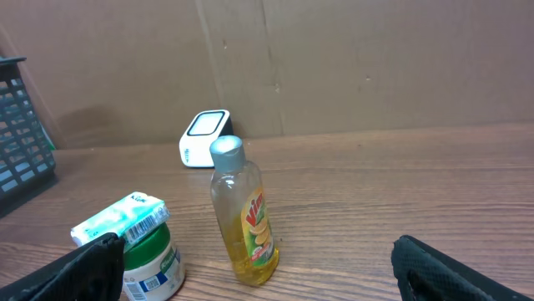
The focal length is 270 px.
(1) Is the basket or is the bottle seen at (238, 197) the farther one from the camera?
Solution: The basket
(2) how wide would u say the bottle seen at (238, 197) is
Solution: 0.049 metres
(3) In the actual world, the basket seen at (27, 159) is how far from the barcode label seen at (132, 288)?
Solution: 0.488 metres
